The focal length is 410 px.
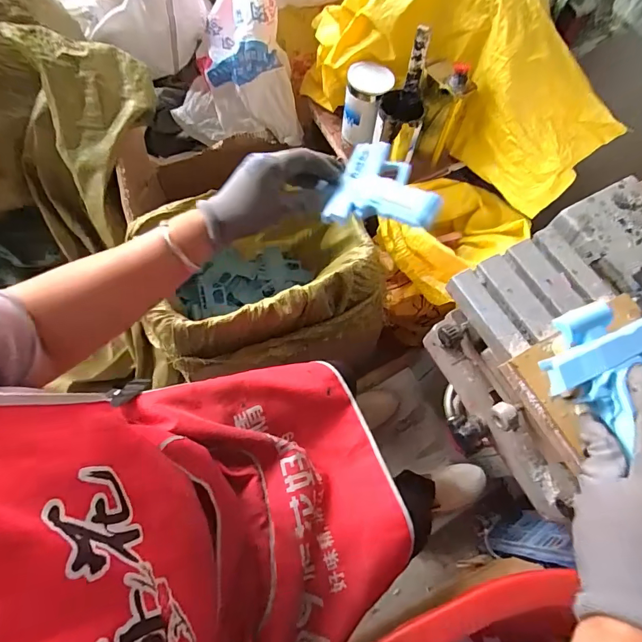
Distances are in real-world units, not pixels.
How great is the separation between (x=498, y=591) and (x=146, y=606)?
0.42m

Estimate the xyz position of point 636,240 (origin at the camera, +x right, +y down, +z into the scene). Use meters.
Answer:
(0.362, -0.093, 0.458)

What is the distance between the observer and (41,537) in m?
0.20

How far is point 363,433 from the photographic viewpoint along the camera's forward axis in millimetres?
623

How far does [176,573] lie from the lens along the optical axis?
0.28 m

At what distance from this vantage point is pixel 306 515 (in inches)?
20.14

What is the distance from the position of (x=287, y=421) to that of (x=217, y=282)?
51.5 centimetres

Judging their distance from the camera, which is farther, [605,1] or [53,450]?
[605,1]

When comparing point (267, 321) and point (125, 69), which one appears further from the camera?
point (125, 69)

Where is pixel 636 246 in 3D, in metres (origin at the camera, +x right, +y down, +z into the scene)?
(0.361, -0.085, 0.456)

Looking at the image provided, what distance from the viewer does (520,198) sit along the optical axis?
2.954ft

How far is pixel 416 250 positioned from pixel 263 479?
0.54m

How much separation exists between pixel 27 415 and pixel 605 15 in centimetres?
107.5

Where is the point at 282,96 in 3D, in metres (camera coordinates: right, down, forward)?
(-0.097, -0.571, 1.027)

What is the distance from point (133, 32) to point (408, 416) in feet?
4.14

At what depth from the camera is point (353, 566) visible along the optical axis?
531 millimetres

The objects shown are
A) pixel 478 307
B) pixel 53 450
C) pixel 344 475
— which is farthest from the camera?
pixel 344 475

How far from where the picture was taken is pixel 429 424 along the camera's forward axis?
1064mm

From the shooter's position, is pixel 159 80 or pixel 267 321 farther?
pixel 159 80

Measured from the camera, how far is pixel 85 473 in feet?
0.81

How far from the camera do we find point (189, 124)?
1.18 meters

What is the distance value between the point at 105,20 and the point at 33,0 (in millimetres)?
233

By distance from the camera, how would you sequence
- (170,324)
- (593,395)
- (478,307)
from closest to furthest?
(593,395), (478,307), (170,324)
